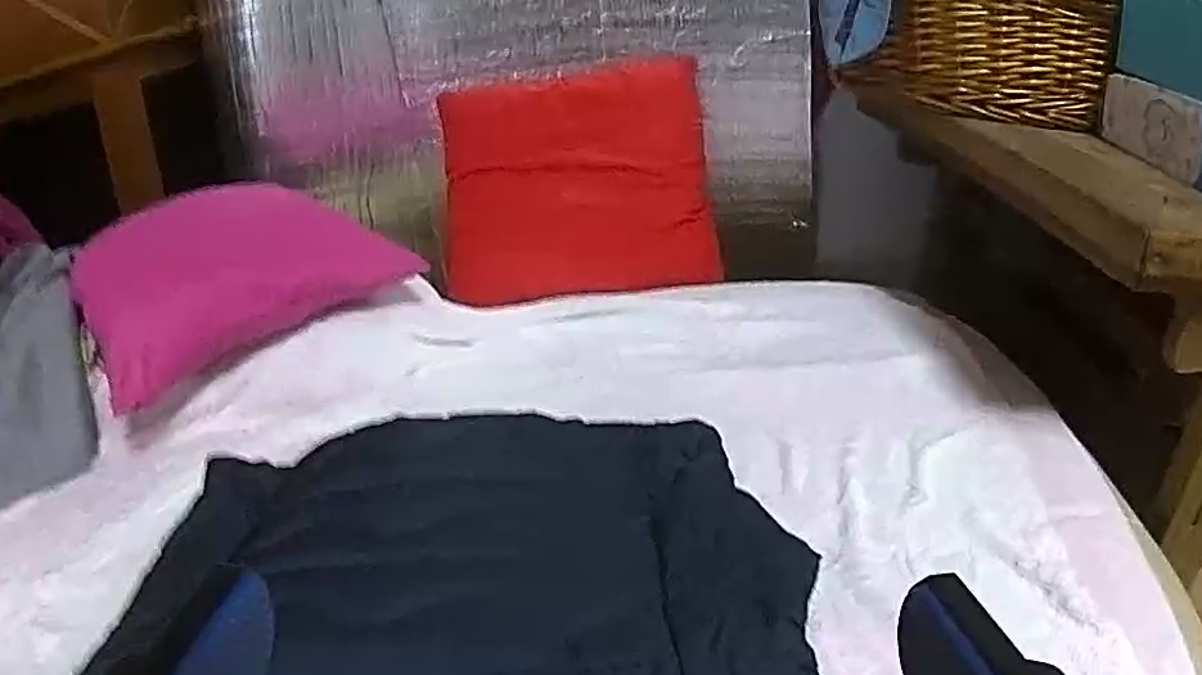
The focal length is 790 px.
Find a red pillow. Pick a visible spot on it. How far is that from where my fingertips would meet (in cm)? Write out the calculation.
Where the fingertips would meet: at (585, 561), depth ≈ 12.9 cm
Red pillow: at (576, 184), depth ≈ 113.6 cm
Forward = object depth - fingertip depth = 113.6 - 12.9 = 100.7 cm
Right of the fingertips ≈ -0.5 cm
Down from the fingertips ≈ -26.9 cm
Distance = sqrt(forward^2 + right^2 + down^2) = sqrt(100.7^2 + (-0.5)^2 + (-26.9)^2) = 104.2 cm
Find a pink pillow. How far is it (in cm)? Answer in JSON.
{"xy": [219, 270], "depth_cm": 82.3}
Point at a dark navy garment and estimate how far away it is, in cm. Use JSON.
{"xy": [484, 584], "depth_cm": 48.9}
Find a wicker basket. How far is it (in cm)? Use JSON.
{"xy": [998, 32], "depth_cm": 73.9}
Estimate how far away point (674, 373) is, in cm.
84.4
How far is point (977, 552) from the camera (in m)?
0.548
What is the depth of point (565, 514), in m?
0.558
